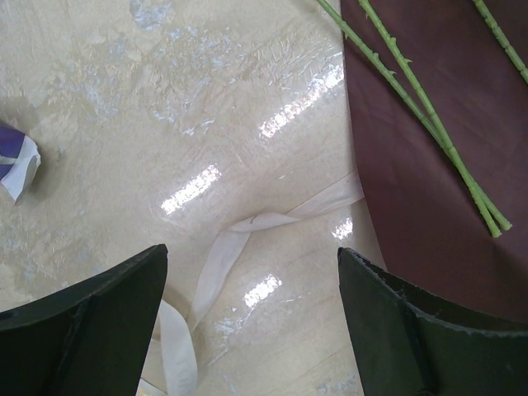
Relative to where the hand is now, is the paper at (19, 152) left or right? left
What's the distance to the paper at (19, 152) from the camera position? Roughly is fine. ~10 inches
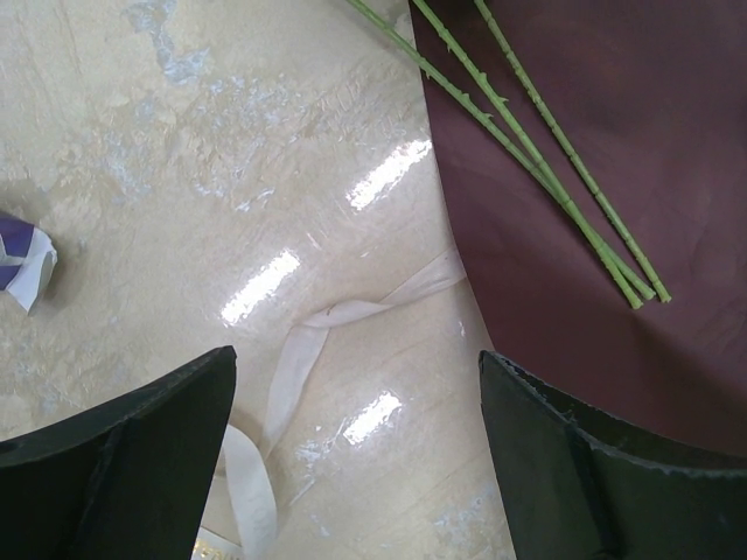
Relative to where the hand is now, is the paper at (27, 251) left or right? left
What's the distance to the paper at (27, 251) from the camera position? Roughly is fine. ~11 inches
